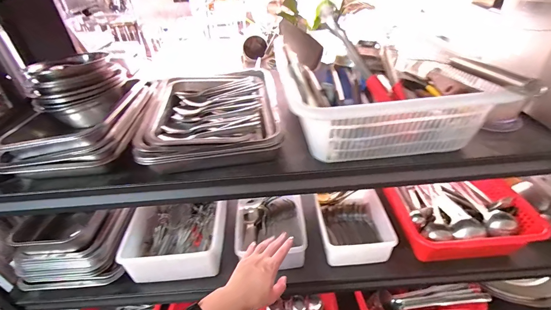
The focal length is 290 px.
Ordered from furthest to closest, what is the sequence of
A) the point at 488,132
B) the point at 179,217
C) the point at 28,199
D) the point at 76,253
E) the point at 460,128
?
1. the point at 179,217
2. the point at 76,253
3. the point at 488,132
4. the point at 28,199
5. the point at 460,128

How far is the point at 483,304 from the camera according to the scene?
2.628 feet

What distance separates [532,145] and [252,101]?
54.7 cm

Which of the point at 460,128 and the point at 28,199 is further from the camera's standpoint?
the point at 28,199

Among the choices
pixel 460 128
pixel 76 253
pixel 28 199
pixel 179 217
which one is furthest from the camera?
pixel 179 217

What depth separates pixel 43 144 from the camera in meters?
0.469

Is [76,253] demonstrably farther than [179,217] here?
No

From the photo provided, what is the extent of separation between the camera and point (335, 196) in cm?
85.4

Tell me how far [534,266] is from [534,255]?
28mm

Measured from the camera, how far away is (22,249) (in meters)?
0.678

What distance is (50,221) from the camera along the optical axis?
75.6 cm

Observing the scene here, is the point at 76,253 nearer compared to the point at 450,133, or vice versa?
the point at 450,133

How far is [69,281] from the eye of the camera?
69.8cm

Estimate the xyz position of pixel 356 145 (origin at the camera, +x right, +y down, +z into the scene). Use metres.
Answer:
(0.129, -0.016, 0.462)

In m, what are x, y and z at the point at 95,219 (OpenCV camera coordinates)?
(-0.430, 0.153, 0.692)

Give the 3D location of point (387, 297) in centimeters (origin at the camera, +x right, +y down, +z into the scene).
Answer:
(33.5, 42.7, 87.1)

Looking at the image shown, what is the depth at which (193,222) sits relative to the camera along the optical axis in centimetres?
80.7

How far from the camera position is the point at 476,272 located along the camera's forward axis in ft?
2.298

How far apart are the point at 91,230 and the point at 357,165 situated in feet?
2.035

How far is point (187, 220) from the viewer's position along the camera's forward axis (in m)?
0.815

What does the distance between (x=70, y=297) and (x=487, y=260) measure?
3.356 feet

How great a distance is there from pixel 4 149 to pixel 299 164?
1.637 feet

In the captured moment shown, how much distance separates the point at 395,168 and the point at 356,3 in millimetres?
1267
